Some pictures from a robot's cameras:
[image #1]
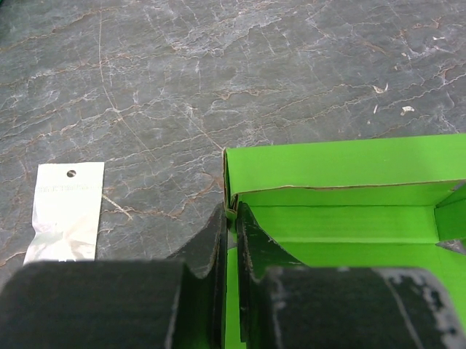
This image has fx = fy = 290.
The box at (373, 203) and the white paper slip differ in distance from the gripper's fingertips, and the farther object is the white paper slip.
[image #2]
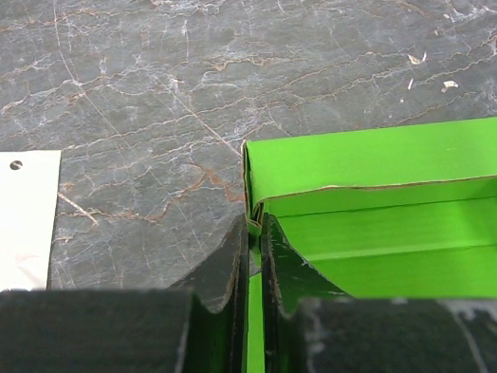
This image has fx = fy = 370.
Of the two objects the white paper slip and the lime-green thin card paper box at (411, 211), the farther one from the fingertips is the white paper slip.
